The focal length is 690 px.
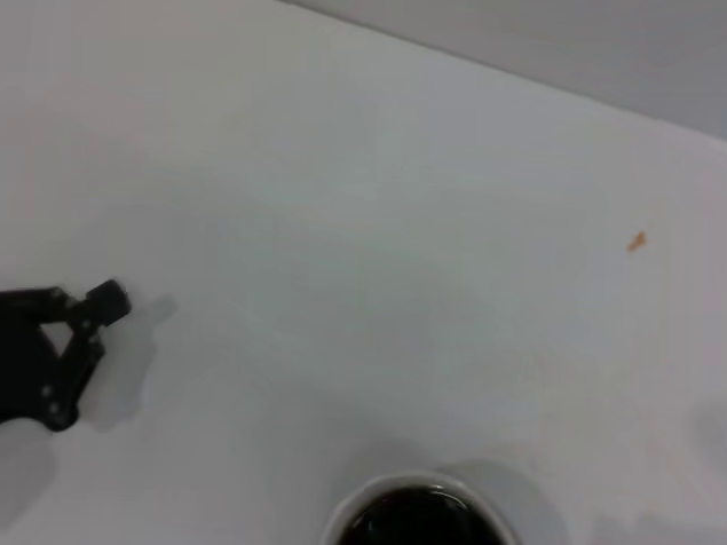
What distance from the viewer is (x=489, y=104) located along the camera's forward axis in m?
0.472

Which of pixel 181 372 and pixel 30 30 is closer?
pixel 181 372

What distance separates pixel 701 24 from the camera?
0.362 meters

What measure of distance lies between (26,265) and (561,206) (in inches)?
13.50

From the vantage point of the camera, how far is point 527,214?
0.427m

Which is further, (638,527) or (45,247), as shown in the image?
(45,247)

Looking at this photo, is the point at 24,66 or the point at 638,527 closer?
the point at 638,527

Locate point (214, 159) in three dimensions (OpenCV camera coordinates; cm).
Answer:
(-10.2, -7.7, 47.9)

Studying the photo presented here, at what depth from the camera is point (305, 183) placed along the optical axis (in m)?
0.459

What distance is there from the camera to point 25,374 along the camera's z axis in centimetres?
36.3

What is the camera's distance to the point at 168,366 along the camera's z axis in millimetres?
407

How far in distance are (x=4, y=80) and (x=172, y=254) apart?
228 mm

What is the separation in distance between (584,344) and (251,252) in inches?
8.16

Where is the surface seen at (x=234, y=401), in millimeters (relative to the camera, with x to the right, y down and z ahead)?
(-73, 72, 391)

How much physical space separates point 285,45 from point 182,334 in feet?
0.783

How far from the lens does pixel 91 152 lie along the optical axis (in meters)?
0.496

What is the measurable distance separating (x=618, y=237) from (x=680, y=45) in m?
0.110

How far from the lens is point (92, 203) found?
1.555 ft

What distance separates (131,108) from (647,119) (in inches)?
14.10

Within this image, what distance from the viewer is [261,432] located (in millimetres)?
381

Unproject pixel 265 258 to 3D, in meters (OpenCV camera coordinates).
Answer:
(-0.062, -0.009, 0.435)
